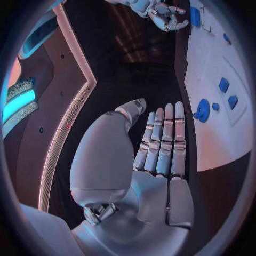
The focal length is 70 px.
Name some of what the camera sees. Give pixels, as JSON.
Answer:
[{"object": "board", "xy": [239, 111]}]

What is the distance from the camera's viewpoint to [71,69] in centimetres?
107.6

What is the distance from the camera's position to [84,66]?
131.6 cm

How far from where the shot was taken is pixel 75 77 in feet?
3.89

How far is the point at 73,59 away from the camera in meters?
1.04

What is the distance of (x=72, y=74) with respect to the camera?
1117 mm
